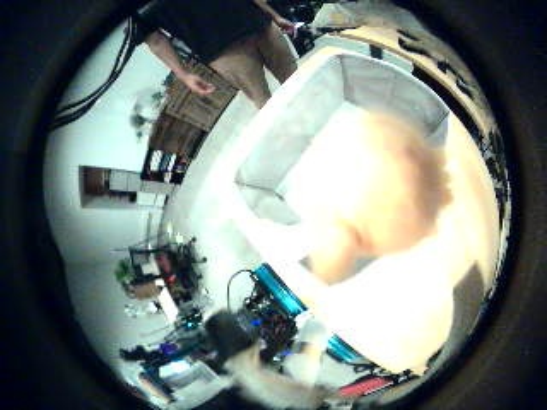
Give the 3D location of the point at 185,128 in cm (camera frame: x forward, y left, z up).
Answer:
(151.1, 129.6, 107.4)

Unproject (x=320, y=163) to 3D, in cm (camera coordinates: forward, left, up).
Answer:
(26.3, -10.2, 8.3)

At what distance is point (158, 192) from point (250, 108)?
2.290 metres

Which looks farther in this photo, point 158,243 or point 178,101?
point 158,243

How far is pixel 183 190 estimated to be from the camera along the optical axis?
212.9 centimetres

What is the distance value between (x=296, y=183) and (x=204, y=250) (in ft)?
6.421

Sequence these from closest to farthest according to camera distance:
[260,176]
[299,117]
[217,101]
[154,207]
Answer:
[299,117]
[260,176]
[217,101]
[154,207]

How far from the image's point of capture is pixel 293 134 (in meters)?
0.228

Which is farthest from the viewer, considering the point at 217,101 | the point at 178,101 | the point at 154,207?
the point at 154,207

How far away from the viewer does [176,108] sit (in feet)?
3.923

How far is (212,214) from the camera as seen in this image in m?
1.643

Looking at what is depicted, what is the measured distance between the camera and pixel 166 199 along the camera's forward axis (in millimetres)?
2517

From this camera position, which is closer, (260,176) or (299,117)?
(299,117)

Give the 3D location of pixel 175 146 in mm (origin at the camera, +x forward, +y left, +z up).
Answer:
(1572, 1496, 848)

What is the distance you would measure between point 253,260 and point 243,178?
49.48 inches

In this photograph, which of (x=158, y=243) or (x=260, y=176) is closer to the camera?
(x=260, y=176)

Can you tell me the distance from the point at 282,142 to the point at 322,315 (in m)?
0.438

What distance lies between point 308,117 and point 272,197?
0.182 metres

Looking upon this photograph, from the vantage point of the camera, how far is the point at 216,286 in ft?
5.229

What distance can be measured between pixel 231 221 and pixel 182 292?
1.968 meters

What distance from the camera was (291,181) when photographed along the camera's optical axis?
303 millimetres

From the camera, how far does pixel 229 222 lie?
58.13 inches

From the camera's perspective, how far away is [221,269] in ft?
5.042
